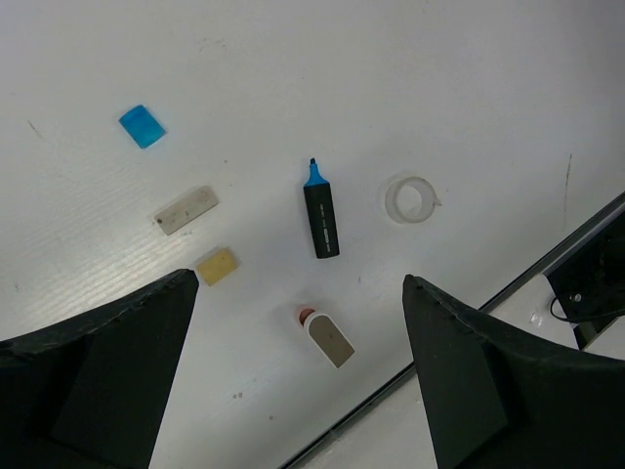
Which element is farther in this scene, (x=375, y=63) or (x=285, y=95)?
(x=375, y=63)

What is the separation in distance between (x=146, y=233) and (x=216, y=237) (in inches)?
2.41

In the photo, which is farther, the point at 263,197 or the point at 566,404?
the point at 263,197

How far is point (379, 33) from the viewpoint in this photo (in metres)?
0.418

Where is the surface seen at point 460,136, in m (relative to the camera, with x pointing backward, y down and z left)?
(-0.442, -0.118, -0.171)

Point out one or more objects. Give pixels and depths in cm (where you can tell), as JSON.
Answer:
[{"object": "tape ring", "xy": [410, 198]}, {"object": "blue block", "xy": [143, 126], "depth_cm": 34.4}, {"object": "blue marker", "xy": [321, 210], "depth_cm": 37.8}]

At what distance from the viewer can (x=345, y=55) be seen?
0.406 metres

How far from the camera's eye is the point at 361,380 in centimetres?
39.9

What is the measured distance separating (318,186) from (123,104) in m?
0.193

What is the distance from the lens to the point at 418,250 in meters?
0.422

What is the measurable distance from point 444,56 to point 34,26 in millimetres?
409

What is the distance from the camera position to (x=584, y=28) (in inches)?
19.83

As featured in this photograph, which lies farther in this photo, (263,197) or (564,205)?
(564,205)

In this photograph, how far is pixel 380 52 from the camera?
0.418 m

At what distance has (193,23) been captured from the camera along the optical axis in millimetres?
363

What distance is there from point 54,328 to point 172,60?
13.20 inches

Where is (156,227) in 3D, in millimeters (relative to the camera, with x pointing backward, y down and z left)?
(-348, -10, 142)

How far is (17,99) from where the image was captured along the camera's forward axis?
1.051 ft
